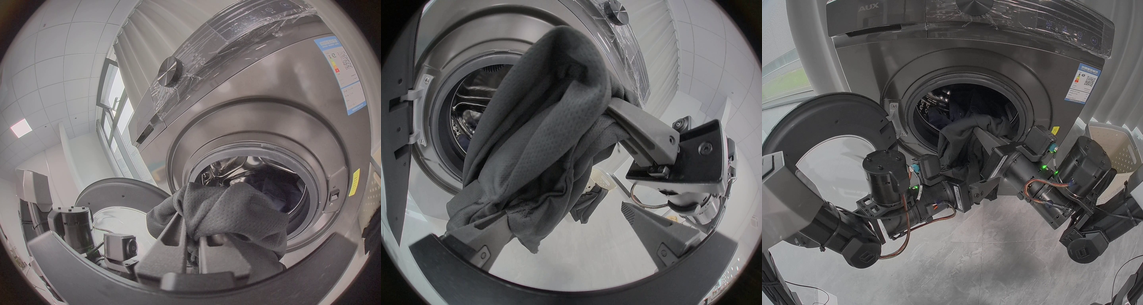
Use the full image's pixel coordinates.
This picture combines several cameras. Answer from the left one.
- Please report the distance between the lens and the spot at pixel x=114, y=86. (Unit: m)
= 1.735
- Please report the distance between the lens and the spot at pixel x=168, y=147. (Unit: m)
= 0.254
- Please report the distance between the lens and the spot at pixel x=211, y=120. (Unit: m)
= 0.174
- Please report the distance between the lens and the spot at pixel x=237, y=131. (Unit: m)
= 0.158
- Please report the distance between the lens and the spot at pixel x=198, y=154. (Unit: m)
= 0.220
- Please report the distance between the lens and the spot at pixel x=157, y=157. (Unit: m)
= 0.297
